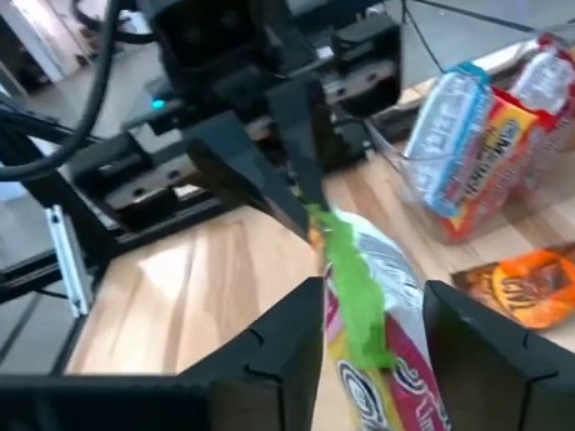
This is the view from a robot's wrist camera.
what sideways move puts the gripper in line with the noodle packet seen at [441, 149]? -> 8.1 centimetres right.
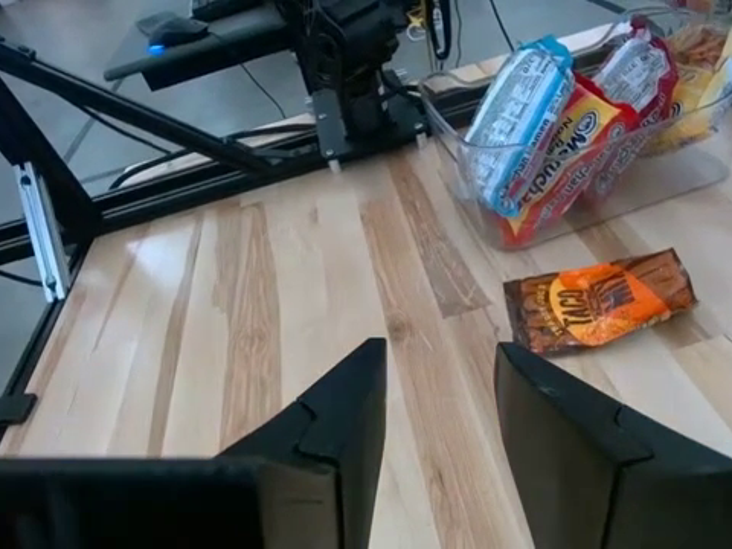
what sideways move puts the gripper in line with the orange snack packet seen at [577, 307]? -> 12.0 centimetres right.
